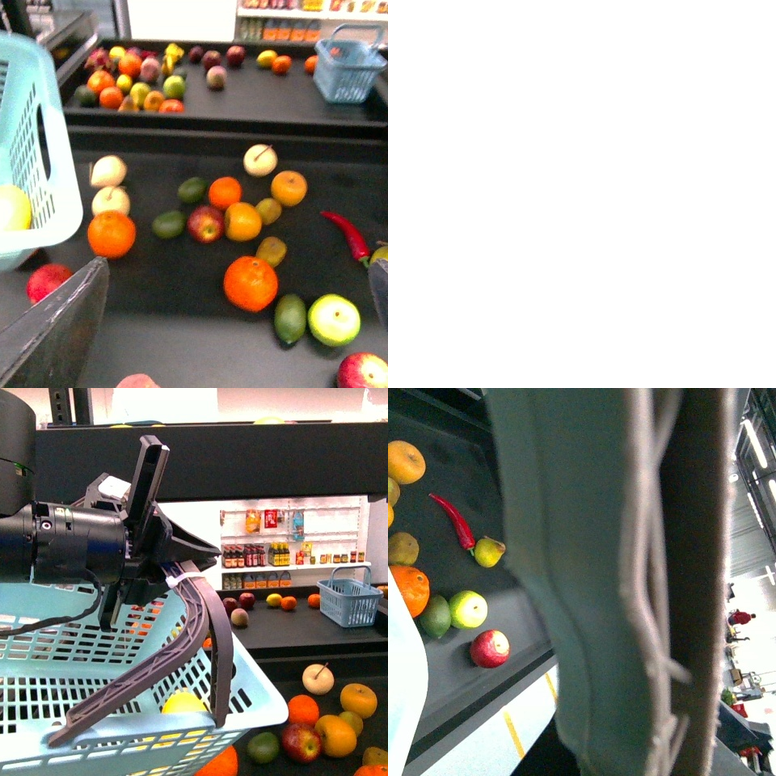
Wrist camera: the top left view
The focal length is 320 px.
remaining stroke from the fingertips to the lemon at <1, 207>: 24.0 cm
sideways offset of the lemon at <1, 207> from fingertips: Left: 25.3 cm
